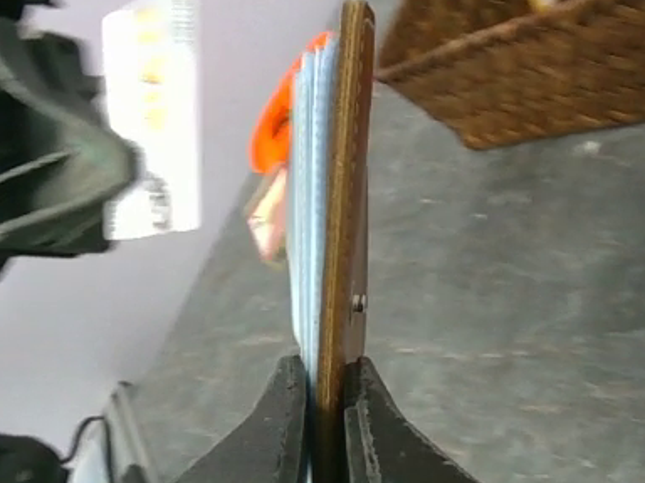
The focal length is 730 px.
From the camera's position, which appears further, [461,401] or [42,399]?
[42,399]

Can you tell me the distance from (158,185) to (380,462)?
184 mm

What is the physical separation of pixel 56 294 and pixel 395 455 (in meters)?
0.801

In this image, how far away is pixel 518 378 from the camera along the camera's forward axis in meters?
0.315

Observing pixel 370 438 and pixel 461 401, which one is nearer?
pixel 370 438

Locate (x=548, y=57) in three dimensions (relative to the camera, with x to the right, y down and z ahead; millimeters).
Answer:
(95, -77, 309)

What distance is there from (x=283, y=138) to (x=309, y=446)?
0.600 metres

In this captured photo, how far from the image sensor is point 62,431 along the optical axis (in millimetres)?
854

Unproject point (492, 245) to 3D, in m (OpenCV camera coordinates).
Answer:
(0.088, 0.003, 0.375)

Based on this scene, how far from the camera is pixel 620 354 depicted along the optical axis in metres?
0.274

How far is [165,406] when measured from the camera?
696mm

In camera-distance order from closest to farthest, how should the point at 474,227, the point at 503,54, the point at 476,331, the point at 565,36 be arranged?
the point at 565,36, the point at 503,54, the point at 476,331, the point at 474,227

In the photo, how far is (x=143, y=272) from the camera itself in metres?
0.860

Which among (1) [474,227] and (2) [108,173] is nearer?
(2) [108,173]

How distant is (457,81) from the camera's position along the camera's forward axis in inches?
14.33

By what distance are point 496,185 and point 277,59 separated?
0.541 metres

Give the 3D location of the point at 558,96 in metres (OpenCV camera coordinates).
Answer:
(0.108, -0.066, 0.334)

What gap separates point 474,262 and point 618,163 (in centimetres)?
9.1

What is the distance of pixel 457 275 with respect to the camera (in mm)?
389

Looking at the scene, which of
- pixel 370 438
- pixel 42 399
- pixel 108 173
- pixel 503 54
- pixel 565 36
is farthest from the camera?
pixel 42 399

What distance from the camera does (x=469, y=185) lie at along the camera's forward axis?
1.381 ft

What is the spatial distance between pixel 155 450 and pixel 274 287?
0.674ft

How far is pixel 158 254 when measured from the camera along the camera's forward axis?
86.2 cm
